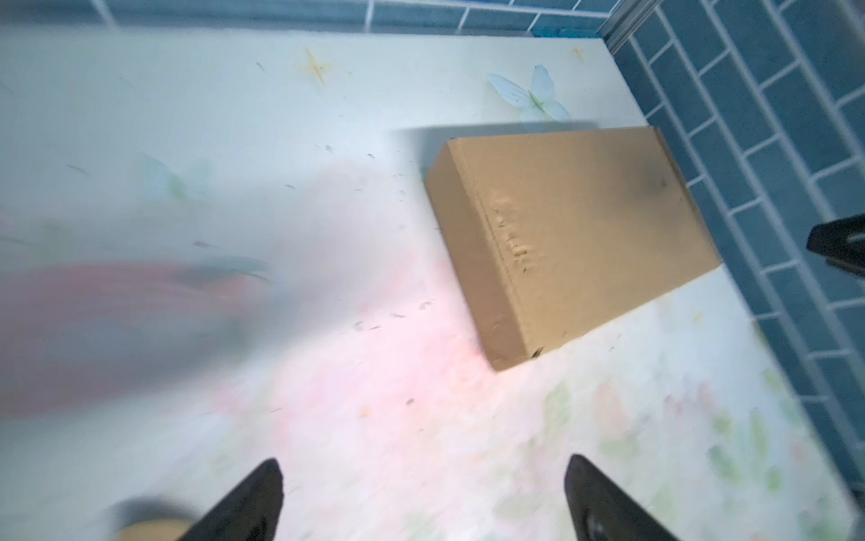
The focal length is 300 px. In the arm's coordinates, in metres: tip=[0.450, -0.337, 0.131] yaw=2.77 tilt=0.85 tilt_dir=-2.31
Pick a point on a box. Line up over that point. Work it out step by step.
Box: pixel (575, 224)
Where the gripper would land: (347, 434)
Gap right in the picture ≈ 0.168 m
Gap up in the picture ≈ 0.149 m
Picture right, in the arm's axes = (cos(yaw), sin(yaw)) = (cos(2.77), sin(2.77)) = (-0.932, 0.363)
Picture up, in the arm's axes = (-sin(yaw), cos(yaw)) = (-0.363, -0.932)
Move = gap right · picture right + gap up · picture up = 0.168 · (-0.932, 0.363) + 0.149 · (-0.363, -0.932) = (-0.211, -0.078) m
Target = tip + move = (0.450, -0.337) + (-0.211, -0.078) = (0.239, -0.415) m
Length of the move = √((-0.211)² + (-0.078)²) = 0.225 m
Lined up before the move (within 0.02 m)? 0.225 ≥ 0.02, so no
